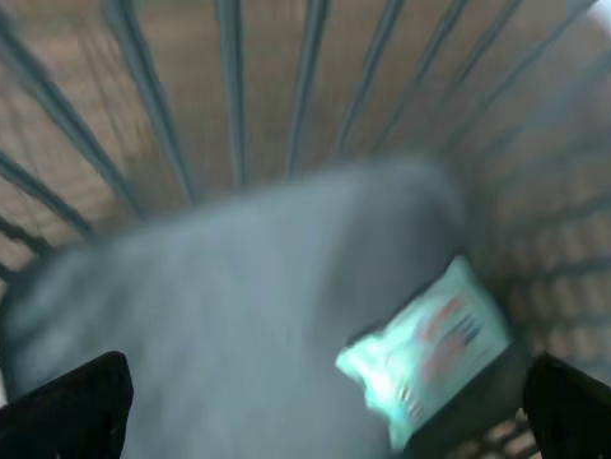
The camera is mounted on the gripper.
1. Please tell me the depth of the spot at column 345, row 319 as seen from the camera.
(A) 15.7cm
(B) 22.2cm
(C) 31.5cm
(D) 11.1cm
C
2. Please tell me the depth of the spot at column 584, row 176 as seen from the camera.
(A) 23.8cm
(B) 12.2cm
A
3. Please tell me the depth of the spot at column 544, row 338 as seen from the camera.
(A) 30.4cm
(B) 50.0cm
A
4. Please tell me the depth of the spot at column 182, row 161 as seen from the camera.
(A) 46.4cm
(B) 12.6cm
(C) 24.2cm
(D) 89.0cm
C
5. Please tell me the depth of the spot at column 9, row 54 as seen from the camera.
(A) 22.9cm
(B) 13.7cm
B
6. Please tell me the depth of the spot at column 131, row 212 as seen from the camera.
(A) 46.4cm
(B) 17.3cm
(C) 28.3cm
C
